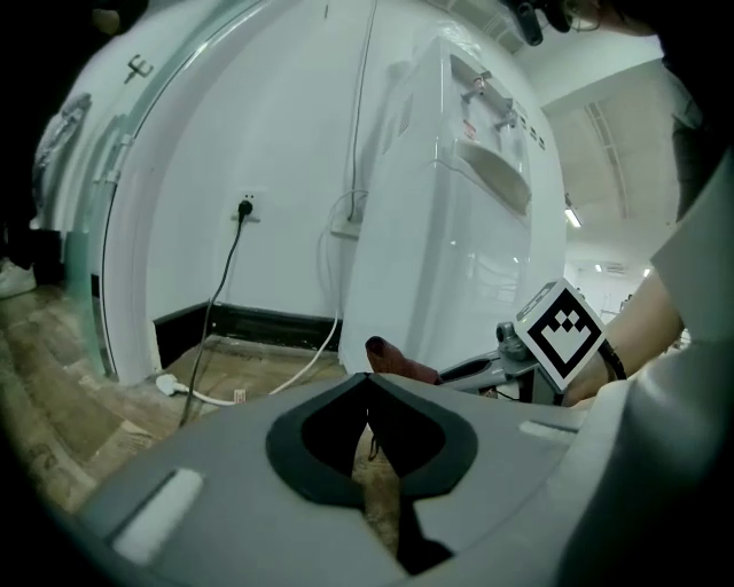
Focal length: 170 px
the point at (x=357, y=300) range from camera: 39.0 cm
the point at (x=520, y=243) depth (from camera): 24.9 cm
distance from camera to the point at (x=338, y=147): 41.1 cm
